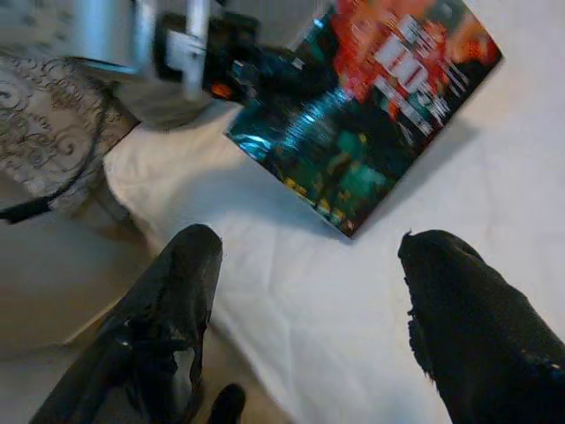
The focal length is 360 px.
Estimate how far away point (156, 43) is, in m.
0.241
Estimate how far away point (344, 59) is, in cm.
28.8
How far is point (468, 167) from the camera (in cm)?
33.5
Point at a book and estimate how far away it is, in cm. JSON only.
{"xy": [403, 61], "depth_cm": 29.6}
